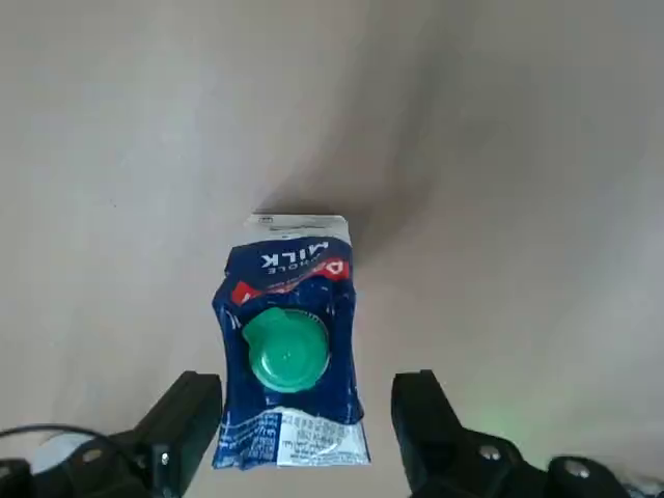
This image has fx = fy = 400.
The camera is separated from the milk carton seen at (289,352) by 0.157m.
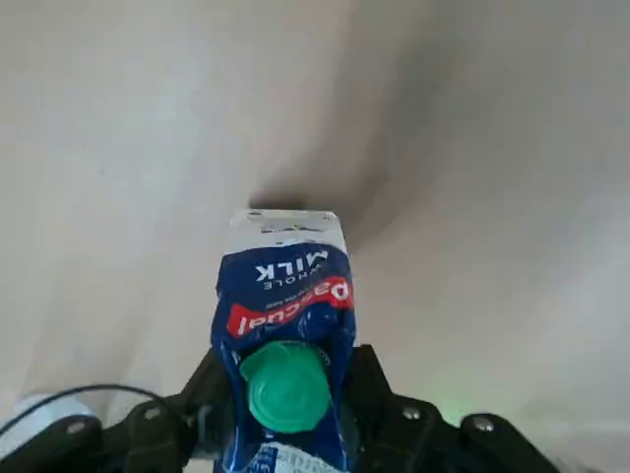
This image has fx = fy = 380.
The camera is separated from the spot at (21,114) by 0.286m.
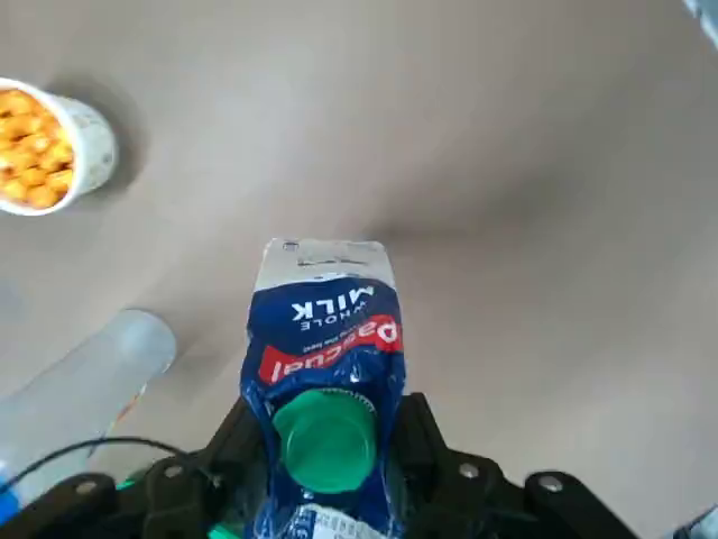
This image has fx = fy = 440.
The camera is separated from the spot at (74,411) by 0.354m.
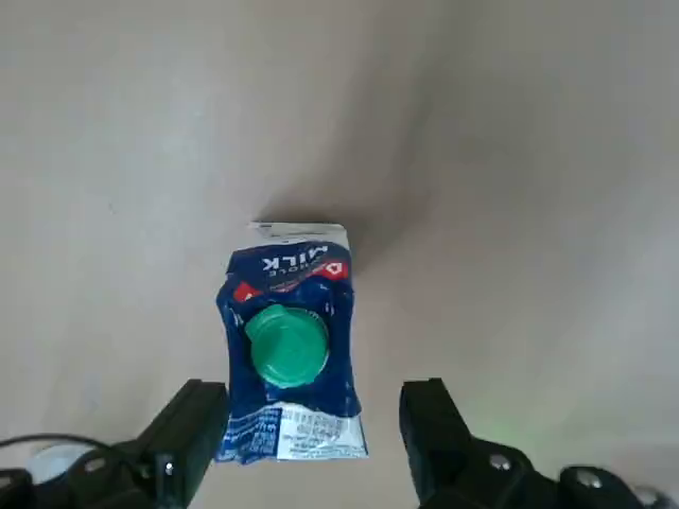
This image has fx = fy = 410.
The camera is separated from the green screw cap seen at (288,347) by 0.168m.
